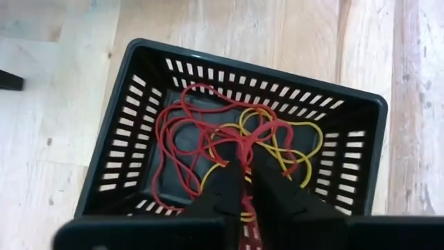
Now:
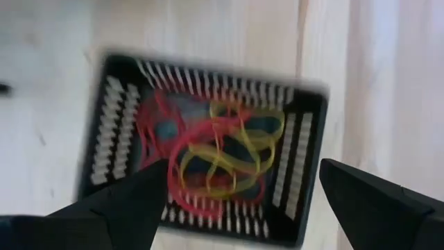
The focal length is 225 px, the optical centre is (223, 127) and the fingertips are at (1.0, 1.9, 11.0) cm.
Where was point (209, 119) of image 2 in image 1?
[237, 127]
